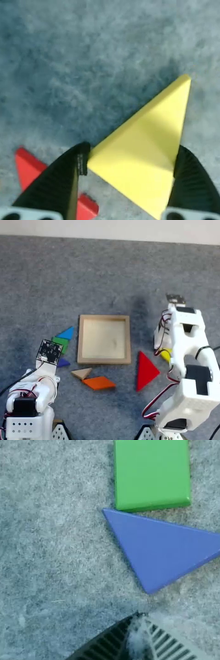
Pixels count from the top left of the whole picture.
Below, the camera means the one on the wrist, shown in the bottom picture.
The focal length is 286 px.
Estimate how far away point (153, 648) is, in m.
0.101
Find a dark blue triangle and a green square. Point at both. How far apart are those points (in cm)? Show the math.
Dark blue triangle: pixel (169, 550), depth ≈ 12.6 cm
Green square: pixel (152, 468), depth ≈ 13.1 cm
Difference in the image plane ≈ 3.8 cm
Depth difference = 13.1 - 12.6 = 0.5 cm
Distance = √(difference in the image plane² + depth difference²) = √(3.8² + 0.5²) = 3.8 cm
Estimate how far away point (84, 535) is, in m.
0.144
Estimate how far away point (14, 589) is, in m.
0.149
